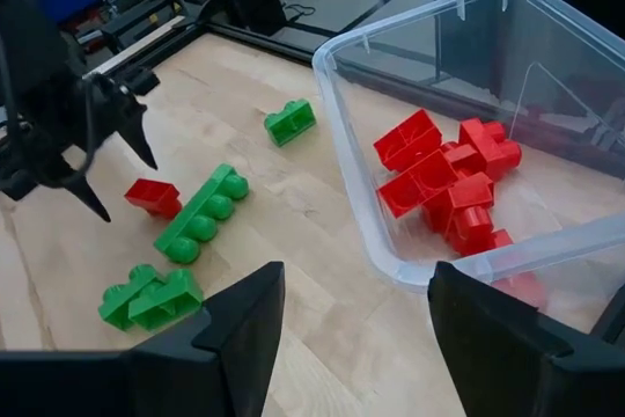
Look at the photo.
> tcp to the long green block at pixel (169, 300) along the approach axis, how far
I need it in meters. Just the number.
0.205
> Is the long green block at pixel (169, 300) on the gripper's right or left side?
left
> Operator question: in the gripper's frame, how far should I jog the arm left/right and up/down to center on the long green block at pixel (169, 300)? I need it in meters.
left: 0.158 / down: 0.149
